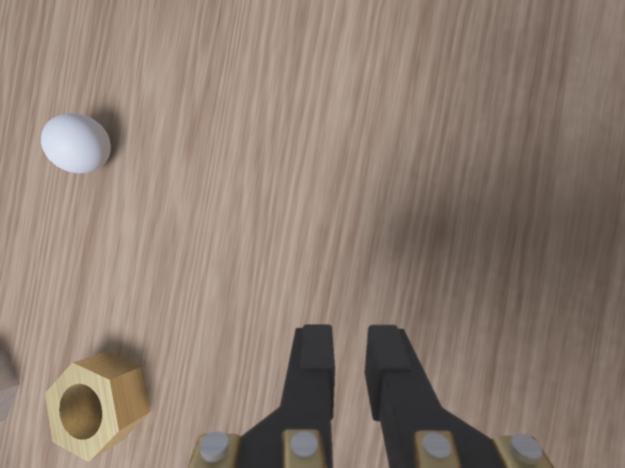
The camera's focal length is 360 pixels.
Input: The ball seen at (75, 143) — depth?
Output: ~16.9 centimeters
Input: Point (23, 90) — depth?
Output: ~21.3 centimeters
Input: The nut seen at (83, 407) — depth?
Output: ~18.1 centimeters
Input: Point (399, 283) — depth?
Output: ~15.0 centimeters
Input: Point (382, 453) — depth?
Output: ~14.9 centimeters
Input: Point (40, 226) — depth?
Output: ~20.4 centimeters
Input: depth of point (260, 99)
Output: ~17.1 centimeters
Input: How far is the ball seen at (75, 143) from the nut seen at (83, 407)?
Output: ~12.9 centimeters
